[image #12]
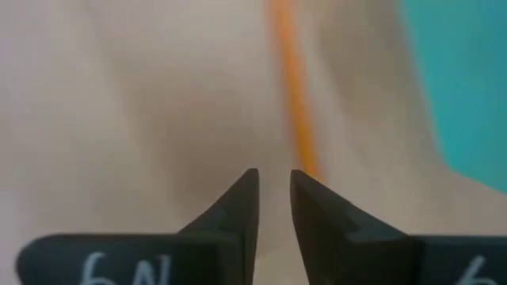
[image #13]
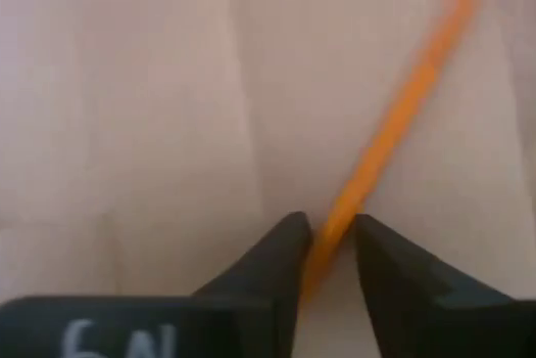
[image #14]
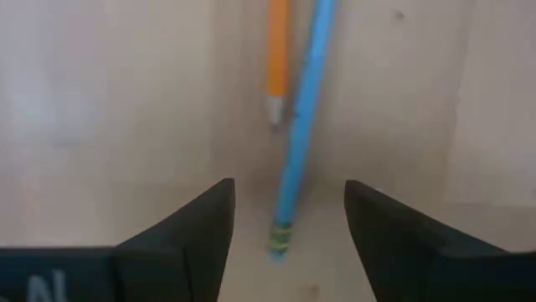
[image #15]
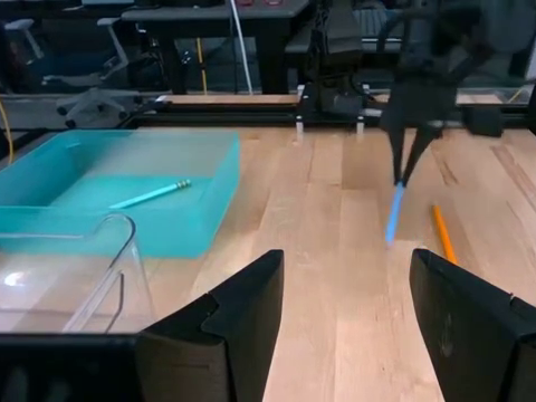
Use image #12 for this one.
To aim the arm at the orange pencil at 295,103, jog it 10 mm right and 29 mm up.
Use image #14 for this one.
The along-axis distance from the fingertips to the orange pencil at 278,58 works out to 8 mm.
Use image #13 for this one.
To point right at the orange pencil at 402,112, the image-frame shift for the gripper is up.
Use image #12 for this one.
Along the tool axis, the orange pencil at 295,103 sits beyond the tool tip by 32 mm.
